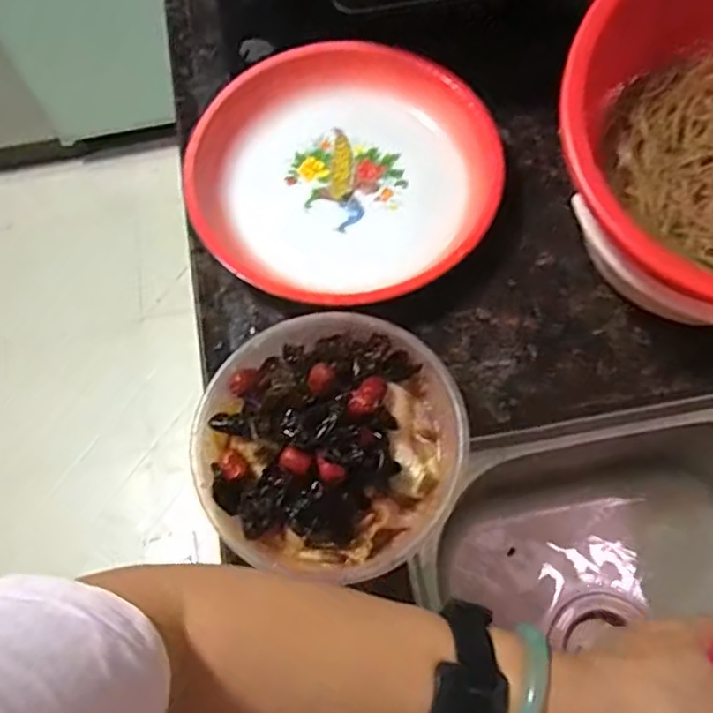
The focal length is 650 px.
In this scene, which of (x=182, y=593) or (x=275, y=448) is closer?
(x=182, y=593)

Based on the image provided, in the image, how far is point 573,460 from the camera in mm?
630

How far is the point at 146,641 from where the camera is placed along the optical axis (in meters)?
0.232

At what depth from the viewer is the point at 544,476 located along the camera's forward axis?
0.632m

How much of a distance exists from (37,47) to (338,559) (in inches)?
60.76

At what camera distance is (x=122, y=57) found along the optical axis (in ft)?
5.262

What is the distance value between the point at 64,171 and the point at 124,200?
17.4cm

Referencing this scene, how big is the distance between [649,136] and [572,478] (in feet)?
1.065

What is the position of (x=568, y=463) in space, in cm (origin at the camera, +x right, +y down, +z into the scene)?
(20.7, 10.5, 62.9)

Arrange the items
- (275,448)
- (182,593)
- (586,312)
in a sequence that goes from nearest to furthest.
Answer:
1. (182,593)
2. (275,448)
3. (586,312)

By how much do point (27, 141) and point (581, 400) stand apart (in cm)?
156.1

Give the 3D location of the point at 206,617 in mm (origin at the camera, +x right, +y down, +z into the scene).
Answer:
(-62, 107, 264)

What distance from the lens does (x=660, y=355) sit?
0.524 meters

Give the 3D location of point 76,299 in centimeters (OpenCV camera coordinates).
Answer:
(-72.8, -14.8, 167.6)

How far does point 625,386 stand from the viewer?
0.521 metres

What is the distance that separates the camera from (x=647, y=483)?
65.8cm

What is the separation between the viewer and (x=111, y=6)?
1474 millimetres

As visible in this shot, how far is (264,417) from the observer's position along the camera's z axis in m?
0.444

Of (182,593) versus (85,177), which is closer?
(182,593)

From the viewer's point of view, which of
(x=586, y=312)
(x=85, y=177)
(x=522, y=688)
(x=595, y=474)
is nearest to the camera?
(x=522, y=688)

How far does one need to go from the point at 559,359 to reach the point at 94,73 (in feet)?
5.024

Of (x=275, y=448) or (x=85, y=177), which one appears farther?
(x=85, y=177)

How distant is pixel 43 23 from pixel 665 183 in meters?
1.464
